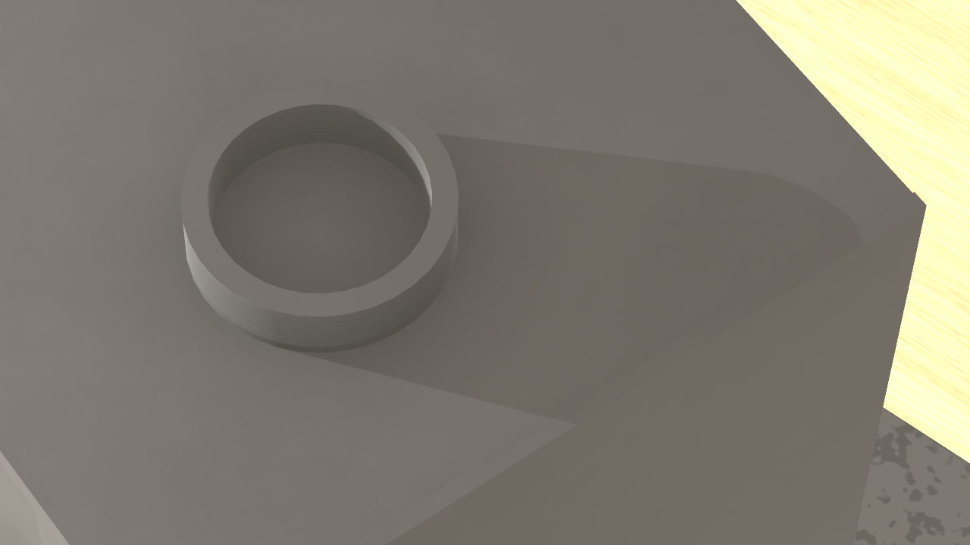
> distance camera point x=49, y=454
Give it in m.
1.22m
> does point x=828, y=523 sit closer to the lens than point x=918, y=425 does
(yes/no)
Yes
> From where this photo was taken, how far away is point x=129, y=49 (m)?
1.30m
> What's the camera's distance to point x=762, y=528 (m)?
1.41m
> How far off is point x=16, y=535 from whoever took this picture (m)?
1.27m
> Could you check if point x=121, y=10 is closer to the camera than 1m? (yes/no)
No
